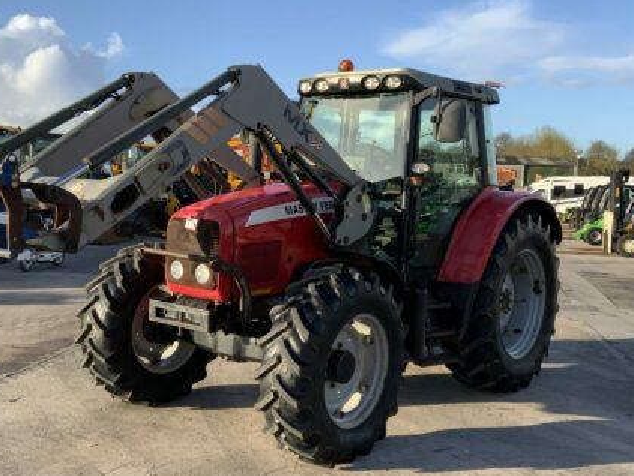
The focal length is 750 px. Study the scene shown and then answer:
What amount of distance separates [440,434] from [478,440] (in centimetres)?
25

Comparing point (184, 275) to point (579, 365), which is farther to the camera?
point (579, 365)

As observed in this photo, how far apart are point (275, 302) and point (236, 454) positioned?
961 millimetres

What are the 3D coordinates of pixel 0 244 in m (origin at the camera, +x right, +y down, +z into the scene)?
(-1.70, 0.03, 3.96)

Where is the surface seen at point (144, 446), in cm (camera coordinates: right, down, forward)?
(-107, 129, 462)

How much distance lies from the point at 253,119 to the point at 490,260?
234 cm

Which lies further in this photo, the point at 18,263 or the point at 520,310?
the point at 18,263

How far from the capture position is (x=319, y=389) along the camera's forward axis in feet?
13.8

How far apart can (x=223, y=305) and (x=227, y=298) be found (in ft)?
0.41

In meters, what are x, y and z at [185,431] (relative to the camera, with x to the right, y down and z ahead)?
(-0.87, 1.28, 4.92)

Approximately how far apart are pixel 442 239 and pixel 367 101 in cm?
120

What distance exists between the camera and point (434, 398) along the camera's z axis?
5.88 m

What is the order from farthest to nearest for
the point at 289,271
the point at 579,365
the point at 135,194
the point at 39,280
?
the point at 39,280
the point at 579,365
the point at 289,271
the point at 135,194

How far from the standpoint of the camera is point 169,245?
461 centimetres

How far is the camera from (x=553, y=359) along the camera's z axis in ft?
24.4

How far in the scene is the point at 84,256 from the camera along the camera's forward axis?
15516mm

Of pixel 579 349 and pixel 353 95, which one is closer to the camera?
pixel 353 95

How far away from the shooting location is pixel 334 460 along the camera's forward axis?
14.2 feet

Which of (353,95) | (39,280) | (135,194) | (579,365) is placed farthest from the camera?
(39,280)

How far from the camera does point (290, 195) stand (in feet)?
15.9

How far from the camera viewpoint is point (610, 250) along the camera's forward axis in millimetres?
21758

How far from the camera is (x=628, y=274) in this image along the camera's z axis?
16494mm

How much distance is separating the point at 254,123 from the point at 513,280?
320cm
